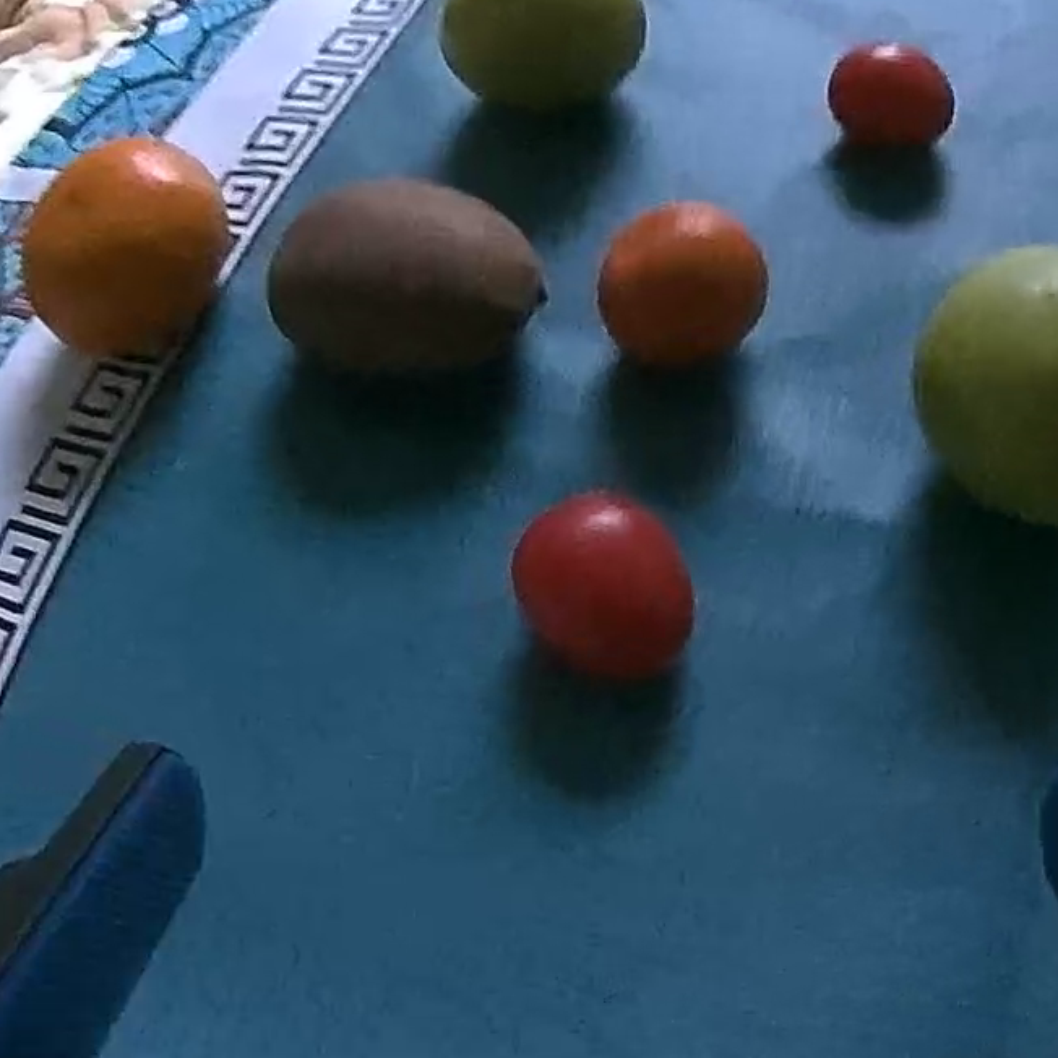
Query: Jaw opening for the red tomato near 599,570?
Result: 0.03 m
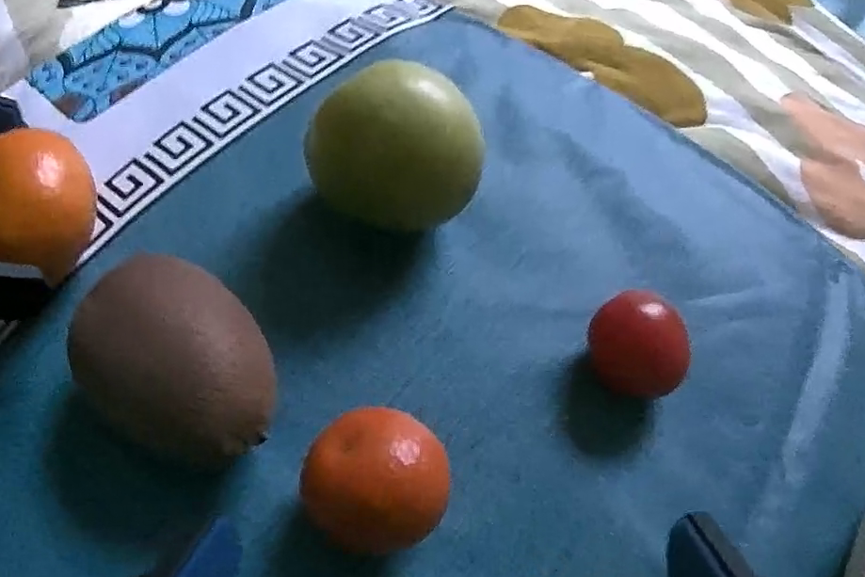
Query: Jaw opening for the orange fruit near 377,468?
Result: 0.03 m
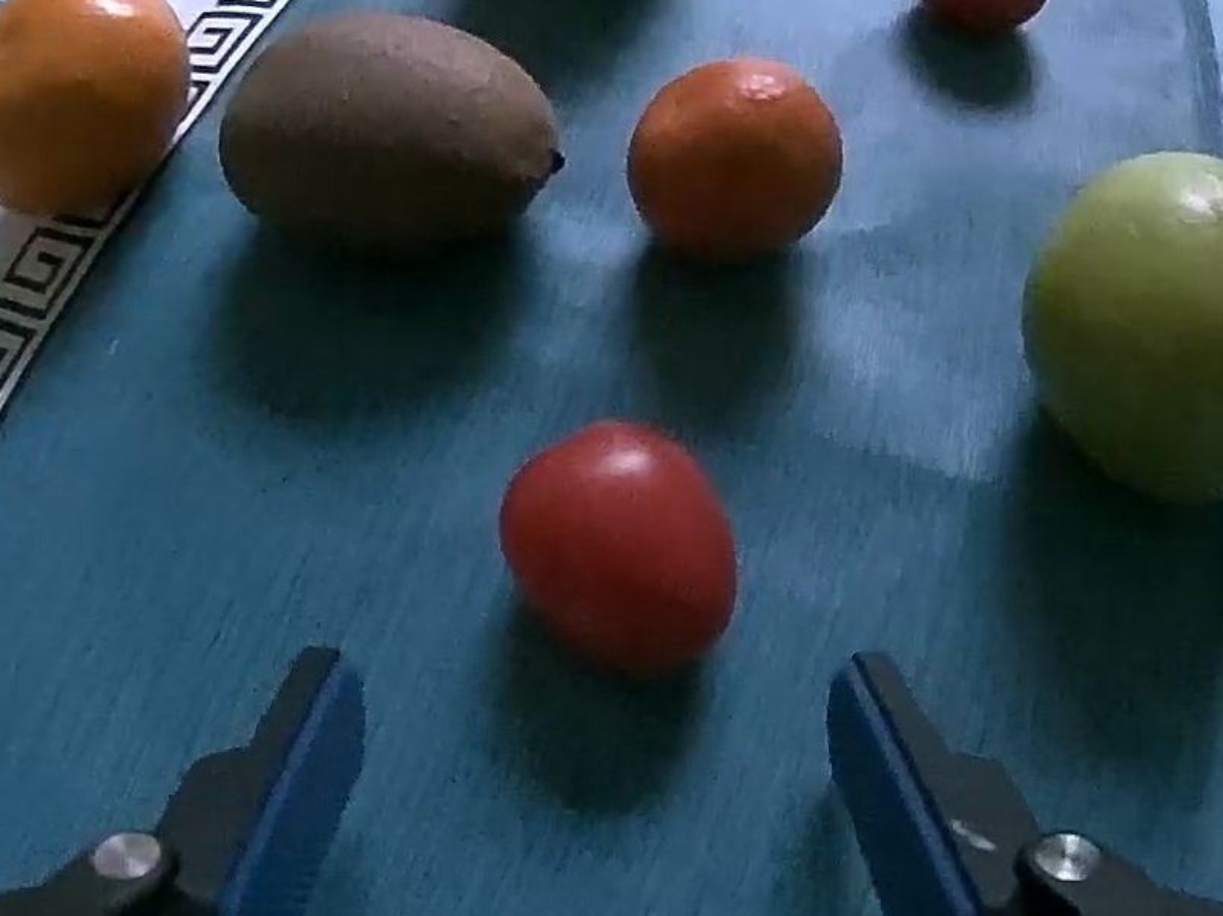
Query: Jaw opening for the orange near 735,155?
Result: 0.04 m
